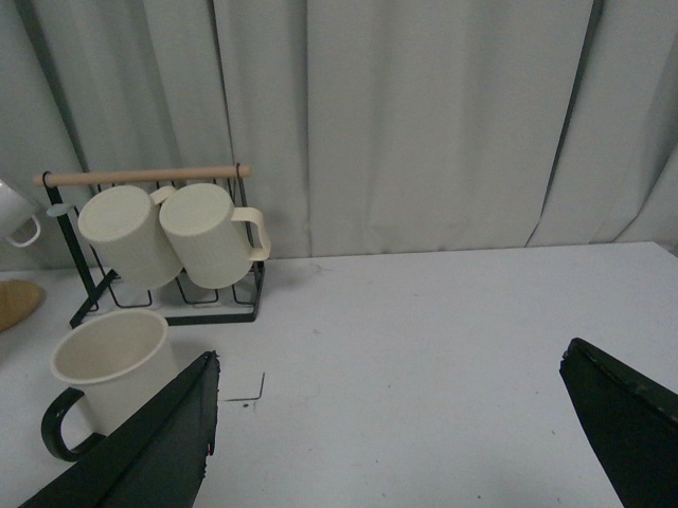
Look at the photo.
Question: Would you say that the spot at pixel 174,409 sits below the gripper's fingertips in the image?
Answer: yes

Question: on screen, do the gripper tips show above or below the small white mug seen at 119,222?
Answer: below

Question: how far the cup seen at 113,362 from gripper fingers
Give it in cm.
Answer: ~39.3 centimeters

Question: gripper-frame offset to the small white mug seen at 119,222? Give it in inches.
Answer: left by 8.9 inches / down by 4.2 inches / forward by 11.8 inches

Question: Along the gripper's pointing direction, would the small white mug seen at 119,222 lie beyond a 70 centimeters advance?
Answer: no

